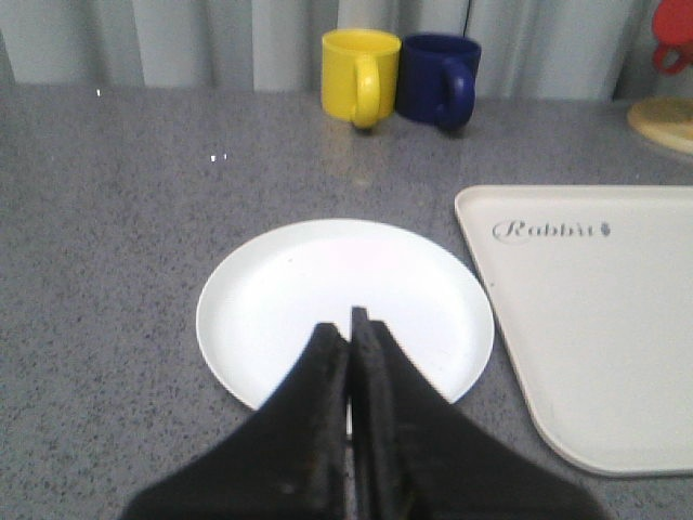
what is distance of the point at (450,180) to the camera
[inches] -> Maybe 19.8 in.
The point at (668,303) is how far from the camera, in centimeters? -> I'd estimate 37.1 cm.
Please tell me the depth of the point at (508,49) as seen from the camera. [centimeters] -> Maybe 66.1 cm.
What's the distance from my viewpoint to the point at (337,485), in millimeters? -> I'd estimate 65 mm.
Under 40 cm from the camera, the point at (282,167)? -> No.
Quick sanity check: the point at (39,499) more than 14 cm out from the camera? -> Yes.
